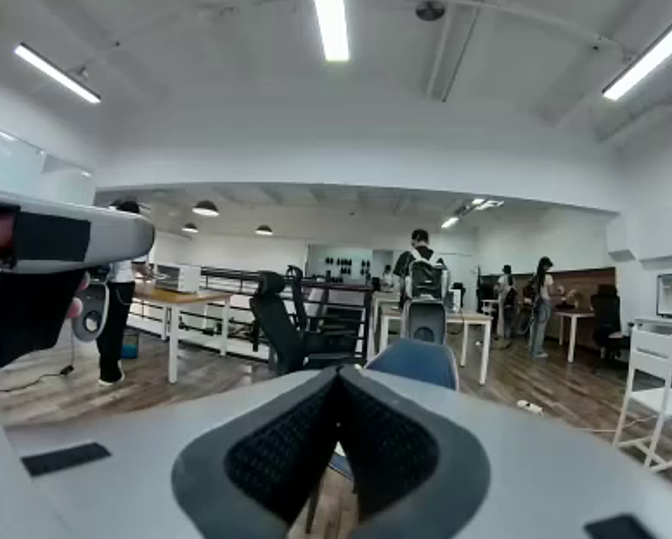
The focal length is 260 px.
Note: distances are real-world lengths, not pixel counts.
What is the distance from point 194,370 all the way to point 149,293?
81.2 cm

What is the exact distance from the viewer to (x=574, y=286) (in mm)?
3465

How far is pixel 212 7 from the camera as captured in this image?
1.620 m

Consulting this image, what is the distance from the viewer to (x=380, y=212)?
5.279 metres

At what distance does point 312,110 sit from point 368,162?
3.139 feet

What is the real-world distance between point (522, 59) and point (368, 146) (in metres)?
1.922

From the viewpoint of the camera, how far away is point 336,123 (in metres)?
2.714

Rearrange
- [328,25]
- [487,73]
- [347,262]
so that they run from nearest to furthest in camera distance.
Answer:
[328,25] < [487,73] < [347,262]

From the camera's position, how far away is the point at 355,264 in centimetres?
529.6

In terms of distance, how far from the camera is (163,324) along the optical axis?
283.2cm

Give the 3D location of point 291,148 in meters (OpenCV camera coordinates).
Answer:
(-0.518, -1.382, 2.775)

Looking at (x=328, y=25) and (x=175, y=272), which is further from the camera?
(x=175, y=272)

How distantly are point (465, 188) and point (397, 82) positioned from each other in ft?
4.985

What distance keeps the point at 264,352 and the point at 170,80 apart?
375.6 centimetres

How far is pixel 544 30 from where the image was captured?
1351mm

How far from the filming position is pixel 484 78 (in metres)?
2.197

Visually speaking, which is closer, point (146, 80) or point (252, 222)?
point (146, 80)

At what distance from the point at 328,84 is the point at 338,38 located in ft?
4.713

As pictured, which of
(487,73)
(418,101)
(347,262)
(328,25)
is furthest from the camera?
(347,262)

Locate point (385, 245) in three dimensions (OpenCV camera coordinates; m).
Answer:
(1.011, -0.486, 5.262)

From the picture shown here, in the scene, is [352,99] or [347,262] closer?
[352,99]

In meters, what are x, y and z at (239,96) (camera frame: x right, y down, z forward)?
(-1.269, -2.202, 2.828)

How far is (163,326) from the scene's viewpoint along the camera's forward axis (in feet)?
9.285
